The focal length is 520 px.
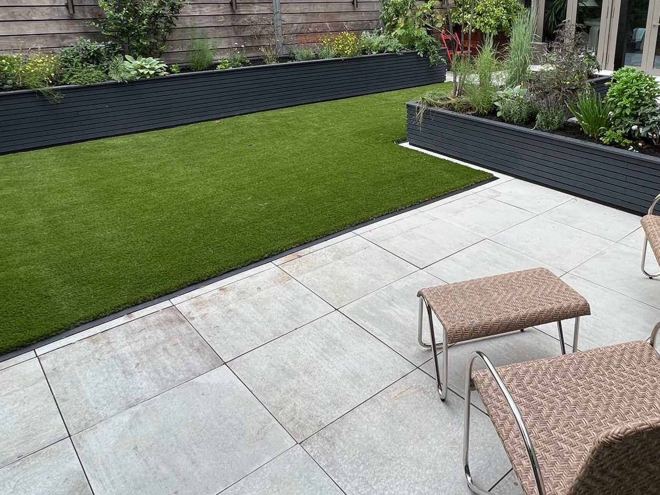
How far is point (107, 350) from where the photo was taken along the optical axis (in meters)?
2.84

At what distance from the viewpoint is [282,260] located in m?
3.48

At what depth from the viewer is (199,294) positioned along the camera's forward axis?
3220 mm

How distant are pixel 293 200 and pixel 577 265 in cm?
225

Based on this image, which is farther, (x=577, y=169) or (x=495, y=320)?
(x=577, y=169)

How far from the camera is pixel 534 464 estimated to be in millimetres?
1306

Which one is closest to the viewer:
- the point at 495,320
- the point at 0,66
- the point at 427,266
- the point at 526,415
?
the point at 526,415

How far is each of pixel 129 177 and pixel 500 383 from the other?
4.40 metres

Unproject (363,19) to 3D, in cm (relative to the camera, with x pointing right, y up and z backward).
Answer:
(61, 402, -860)

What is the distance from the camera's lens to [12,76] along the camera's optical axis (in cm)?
600

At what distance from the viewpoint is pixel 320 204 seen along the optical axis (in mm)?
4221

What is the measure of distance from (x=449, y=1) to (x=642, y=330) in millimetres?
5305

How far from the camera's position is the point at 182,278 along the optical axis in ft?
11.0

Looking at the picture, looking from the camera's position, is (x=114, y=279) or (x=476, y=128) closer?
(x=114, y=279)

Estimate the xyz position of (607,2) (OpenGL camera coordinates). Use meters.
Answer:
(4.86, 4.25, -7.89)

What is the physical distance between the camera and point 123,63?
6.41m

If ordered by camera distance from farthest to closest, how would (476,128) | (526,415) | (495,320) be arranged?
(476,128), (495,320), (526,415)

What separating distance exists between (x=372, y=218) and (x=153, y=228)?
1.58m

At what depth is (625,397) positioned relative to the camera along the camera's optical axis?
1.67 meters

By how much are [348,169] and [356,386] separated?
2.82 m

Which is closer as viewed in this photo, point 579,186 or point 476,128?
point 579,186

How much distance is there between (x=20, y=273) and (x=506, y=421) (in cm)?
310

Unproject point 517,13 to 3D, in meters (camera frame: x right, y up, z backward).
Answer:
(3.32, 4.13, -8.28)
